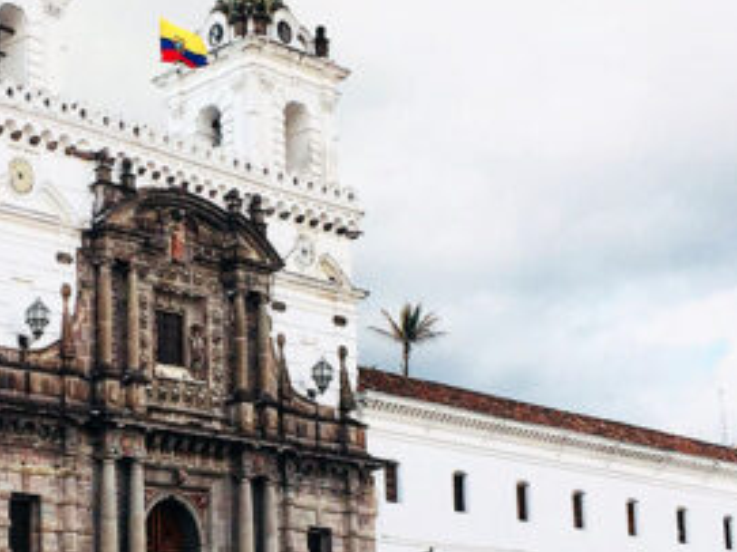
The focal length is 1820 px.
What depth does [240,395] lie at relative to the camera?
4770 cm

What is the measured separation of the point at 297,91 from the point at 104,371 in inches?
526

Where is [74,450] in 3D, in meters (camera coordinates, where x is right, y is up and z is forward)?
(-7.02, -4.18, 43.07)

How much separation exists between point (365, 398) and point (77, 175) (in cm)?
1145

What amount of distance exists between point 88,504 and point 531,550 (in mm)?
18296

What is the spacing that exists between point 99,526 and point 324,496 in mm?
8380

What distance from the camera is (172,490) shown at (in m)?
45.8

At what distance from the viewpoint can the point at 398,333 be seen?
76764mm

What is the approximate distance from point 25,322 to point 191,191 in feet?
23.3

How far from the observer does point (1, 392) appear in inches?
1635

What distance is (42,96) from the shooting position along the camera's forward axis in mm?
44647

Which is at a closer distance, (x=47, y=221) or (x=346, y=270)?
(x=47, y=221)

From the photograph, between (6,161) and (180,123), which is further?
(180,123)

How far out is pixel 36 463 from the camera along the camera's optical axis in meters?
42.1

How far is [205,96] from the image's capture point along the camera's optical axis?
177ft

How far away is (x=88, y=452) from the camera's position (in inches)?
1708

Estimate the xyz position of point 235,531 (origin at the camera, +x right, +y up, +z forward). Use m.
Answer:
(-3.43, -6.60, 46.84)

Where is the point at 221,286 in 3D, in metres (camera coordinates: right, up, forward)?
(-3.90, -0.29, 48.35)

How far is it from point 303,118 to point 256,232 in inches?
266

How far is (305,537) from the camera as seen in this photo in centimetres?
4893
